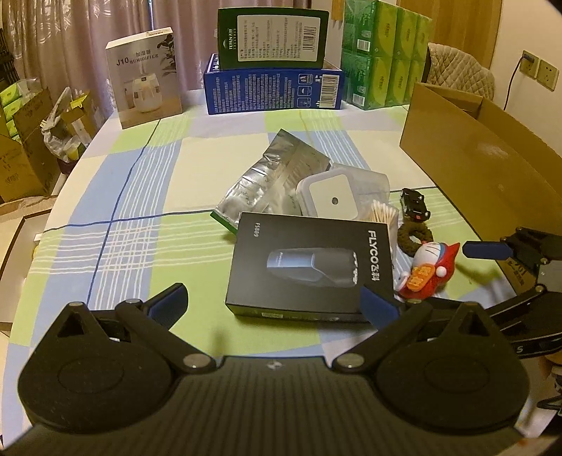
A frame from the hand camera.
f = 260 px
[request] what is distance between the brown cardboard box @ (474,165) and the crinkly silver pouch @ (270,182)
I need it in inches.
[reply] Measured in 3D, the distance from the brown cardboard box @ (474,165) to the crinkly silver pouch @ (270,182) is 10.6 inches.
[request] what is distance between the little black toy car @ (415,207) and the checkered counter @ (141,211)
I need it in inches.
[reply] Measured in 3D, the distance from the little black toy car @ (415,207) to the checkered counter @ (141,211) is 13.4 inches.
[request] what is distance between point (171,14) and the black shaver box @ (310,267)
I need it in inches.
[reply] Measured in 3D, the distance from point (171,14) to the black shaver box @ (310,267) is 57.9 inches.
[request] what is distance between point (331,76) and point (190,271)
I need it in inches.
[reply] Measured in 3D, the distance from point (331,76) to point (190,271) is 17.6 inches.
[request] what is distance between point (249,161) and point (254,279)
I need it in inches.
[reply] Measured in 3D, the distance from point (249,161) to point (254,279) is 9.0 inches.
[request] what is distance between point (104,314) and point (481,235)
I need it in inches.
[reply] Measured in 3D, the distance from point (104,314) to point (481,235) is 15.6 inches.
[request] If I'm looking through this camera, how far away is the crinkly silver pouch @ (270,182)? I need it in inches.
[reply] The camera is separated from the crinkly silver pouch @ (270,182) by 10.6 inches.
